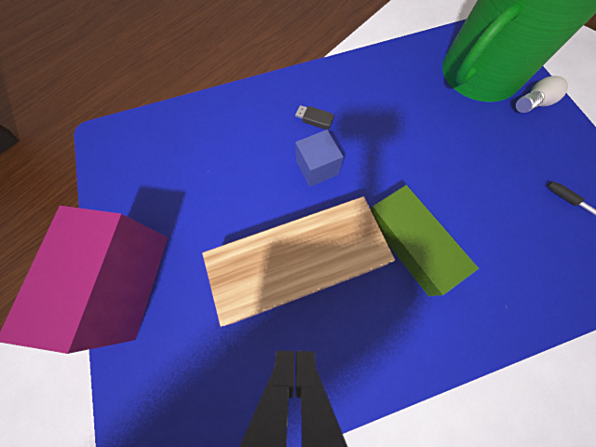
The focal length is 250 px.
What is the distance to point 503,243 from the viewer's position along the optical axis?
0.769ft

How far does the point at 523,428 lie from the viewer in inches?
7.54

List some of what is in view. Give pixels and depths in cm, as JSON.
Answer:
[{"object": "plug", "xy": [315, 116], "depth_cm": 27.2}, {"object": "block", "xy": [294, 260], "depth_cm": 19.8}, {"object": "bulb", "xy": [543, 94], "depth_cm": 26.0}, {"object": "mug", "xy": [512, 45], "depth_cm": 22.9}]

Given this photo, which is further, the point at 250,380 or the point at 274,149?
the point at 274,149

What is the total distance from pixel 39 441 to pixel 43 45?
6.664 ft

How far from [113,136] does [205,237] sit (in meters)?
0.164

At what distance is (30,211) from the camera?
1.068 m

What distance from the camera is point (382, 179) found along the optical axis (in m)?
0.257

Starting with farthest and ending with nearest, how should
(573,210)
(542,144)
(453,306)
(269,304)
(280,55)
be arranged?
(280,55), (542,144), (573,210), (453,306), (269,304)

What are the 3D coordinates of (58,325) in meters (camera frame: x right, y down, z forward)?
(-0.149, 0.063, 0.156)

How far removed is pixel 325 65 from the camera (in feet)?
1.004

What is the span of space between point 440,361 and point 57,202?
57.36 inches

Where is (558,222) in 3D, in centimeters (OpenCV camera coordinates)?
(24.8, -0.1, 24.0)

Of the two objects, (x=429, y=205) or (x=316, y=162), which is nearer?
(x=316, y=162)

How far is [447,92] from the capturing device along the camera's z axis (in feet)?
0.952

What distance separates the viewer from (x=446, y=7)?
337mm

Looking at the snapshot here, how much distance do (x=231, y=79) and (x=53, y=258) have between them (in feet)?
4.440

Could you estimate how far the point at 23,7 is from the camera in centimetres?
147.4
